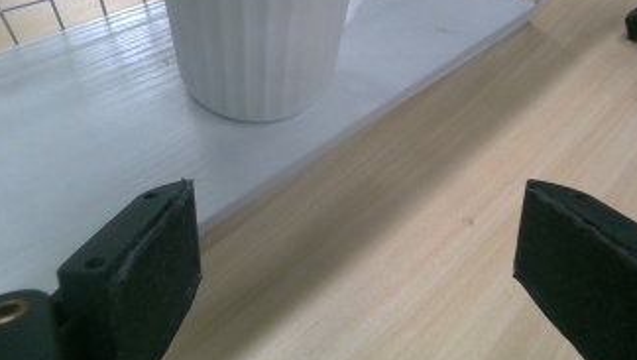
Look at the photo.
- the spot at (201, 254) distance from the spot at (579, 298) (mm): 148
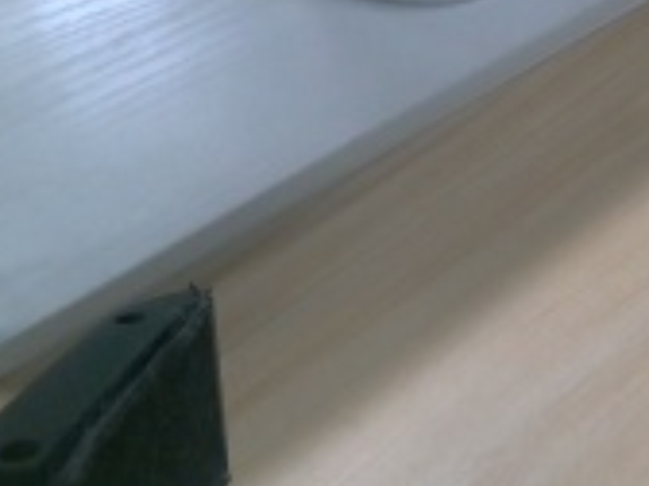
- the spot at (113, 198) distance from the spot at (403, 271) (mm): 69
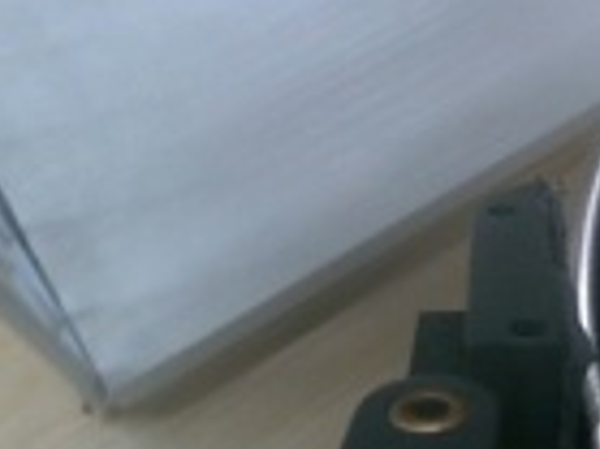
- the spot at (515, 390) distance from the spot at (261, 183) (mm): 140
